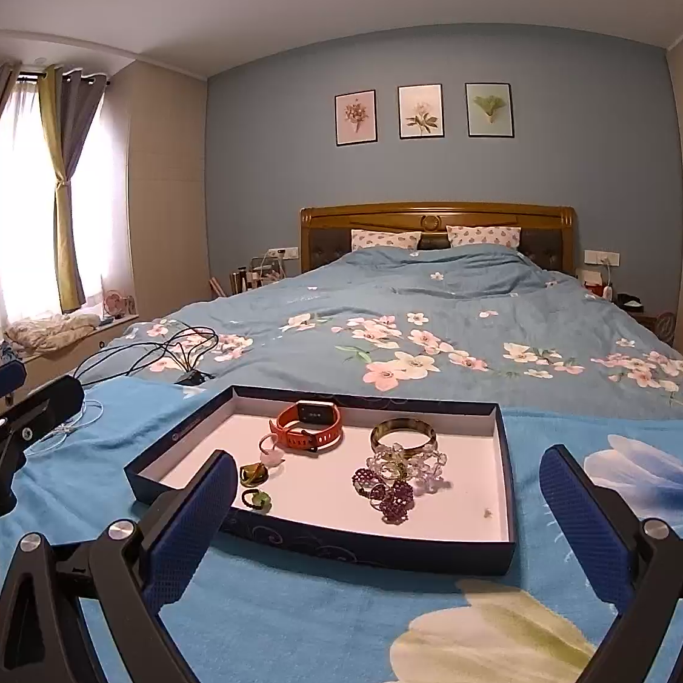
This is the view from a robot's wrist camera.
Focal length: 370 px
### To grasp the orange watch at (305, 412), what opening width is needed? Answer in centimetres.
7.1

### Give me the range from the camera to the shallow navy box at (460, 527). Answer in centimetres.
23.9

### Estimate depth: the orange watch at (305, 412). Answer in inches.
15.0

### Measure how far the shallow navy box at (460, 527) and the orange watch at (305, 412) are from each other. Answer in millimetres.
206

